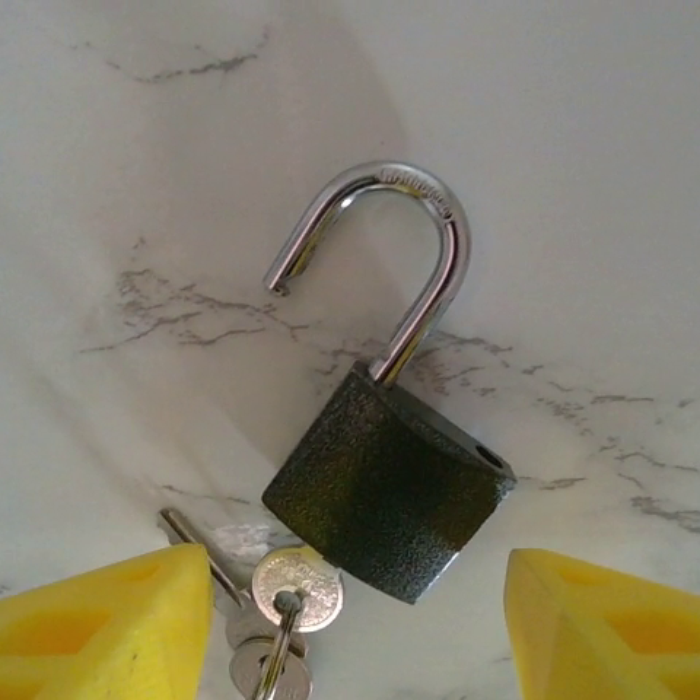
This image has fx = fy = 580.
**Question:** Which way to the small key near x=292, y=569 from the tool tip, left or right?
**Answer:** left

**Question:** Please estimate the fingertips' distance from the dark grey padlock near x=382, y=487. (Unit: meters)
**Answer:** 0.016m

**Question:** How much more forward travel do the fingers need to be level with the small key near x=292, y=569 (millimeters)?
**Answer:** 10mm

